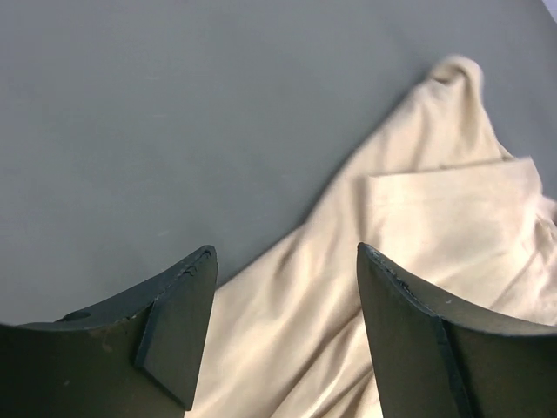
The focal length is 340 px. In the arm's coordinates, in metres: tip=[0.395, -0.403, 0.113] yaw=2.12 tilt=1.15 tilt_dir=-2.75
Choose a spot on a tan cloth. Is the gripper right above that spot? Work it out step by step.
Tan cloth: pixel (432, 192)
Where the gripper would land: (245, 268)
Gap right in the picture ≈ 0.144 m
Gap up in the picture ≈ 0.062 m
Picture right, in the arm's axes = (cos(yaw), sin(yaw)) = (cos(2.12), sin(2.12)) = (-0.522, 0.853)
Picture up, in the arm's axes = (-sin(yaw), cos(yaw)) = (-0.853, -0.522)
Move = gap right × picture right + gap up × picture up = 0.144 × (-0.522, 0.853) + 0.062 × (-0.853, -0.522) = (-0.128, 0.090) m
New position = tip + move = (0.395, -0.403) + (-0.128, 0.090) = (0.267, -0.313) m
Length of the move = √((-0.128)² + 0.090²) = 0.156 m
Lined up (within 0.02 m)? 0.156 ≥ 0.02, so no
